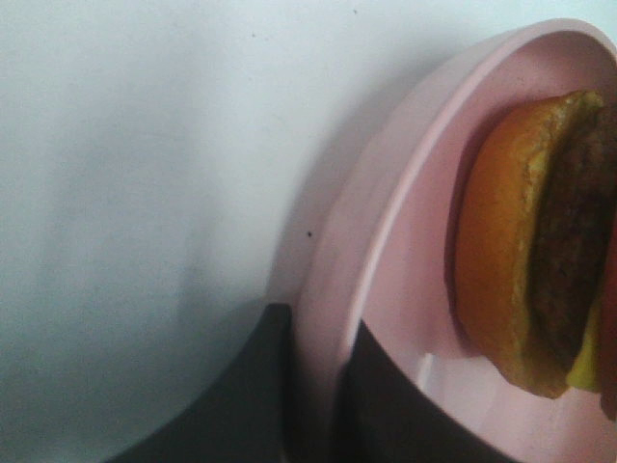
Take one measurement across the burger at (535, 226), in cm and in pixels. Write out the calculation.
Actual size ≈ 8.2 cm
Opposite edges: (514, 384), (553, 97)
Size in the image = √((553 - 514)² + (384 - 97)²) = 290 px
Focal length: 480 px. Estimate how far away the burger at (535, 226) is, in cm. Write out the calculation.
Distance from the camera = focal length × actual size / size in the image = 480 × 8.2 / 290 = 13.6 cm
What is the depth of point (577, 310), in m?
0.123
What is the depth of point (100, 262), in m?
0.093
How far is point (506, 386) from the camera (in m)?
0.167
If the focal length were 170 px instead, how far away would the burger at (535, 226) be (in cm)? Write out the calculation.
Distance from the camera = focal length × actual size / size in the image = 170 × 8.2 / 290 = 4.8 cm
